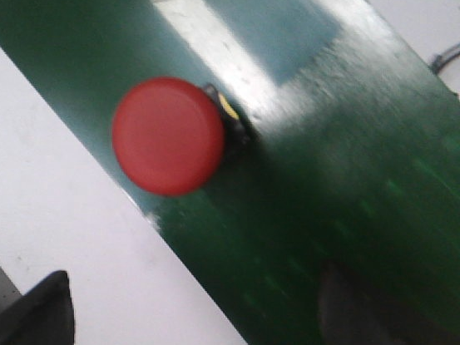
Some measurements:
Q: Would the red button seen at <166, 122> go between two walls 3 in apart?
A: Yes
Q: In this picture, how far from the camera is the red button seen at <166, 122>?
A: Somewhere near 12.2 cm.
